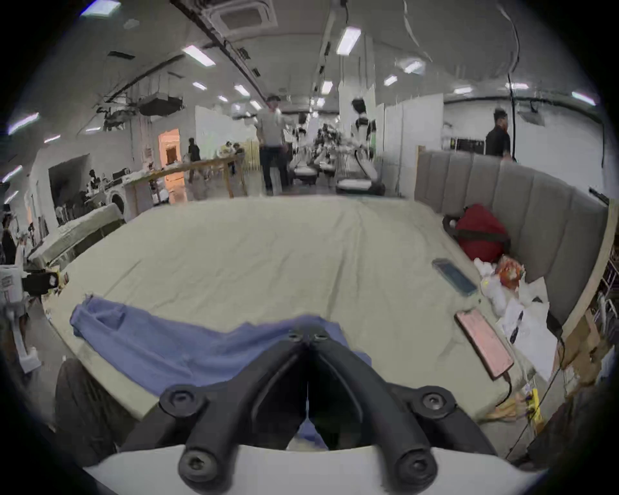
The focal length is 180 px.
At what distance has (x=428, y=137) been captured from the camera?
197.2cm

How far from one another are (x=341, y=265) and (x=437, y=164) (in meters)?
0.842

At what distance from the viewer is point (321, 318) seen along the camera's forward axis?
299 millimetres

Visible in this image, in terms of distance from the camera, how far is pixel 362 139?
2.042 m

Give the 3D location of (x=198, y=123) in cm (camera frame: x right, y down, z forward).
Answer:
(-414.7, -461.0, 494.7)

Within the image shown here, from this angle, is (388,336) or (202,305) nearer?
(388,336)

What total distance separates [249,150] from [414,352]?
820.6 centimetres

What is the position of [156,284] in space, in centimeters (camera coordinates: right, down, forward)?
(-38.7, 9.3, 35.1)

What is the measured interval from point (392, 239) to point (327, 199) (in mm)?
541

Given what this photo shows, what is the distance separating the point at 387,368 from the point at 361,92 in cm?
650.9

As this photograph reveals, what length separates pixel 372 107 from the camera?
2.706m

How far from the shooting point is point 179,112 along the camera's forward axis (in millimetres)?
4466

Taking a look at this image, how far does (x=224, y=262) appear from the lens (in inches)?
17.72

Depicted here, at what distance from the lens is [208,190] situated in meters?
4.304

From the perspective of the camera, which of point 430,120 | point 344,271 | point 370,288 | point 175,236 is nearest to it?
point 370,288

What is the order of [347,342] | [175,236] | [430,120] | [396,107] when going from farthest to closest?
[396,107], [430,120], [175,236], [347,342]

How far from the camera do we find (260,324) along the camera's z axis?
0.939 ft

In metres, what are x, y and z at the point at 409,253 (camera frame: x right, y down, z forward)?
(0.296, 0.017, 0.491)

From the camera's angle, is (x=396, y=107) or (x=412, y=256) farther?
(x=396, y=107)

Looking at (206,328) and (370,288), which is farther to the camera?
(370,288)

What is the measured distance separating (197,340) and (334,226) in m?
0.552

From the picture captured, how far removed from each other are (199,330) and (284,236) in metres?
0.391

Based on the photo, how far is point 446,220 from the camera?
2.077 ft
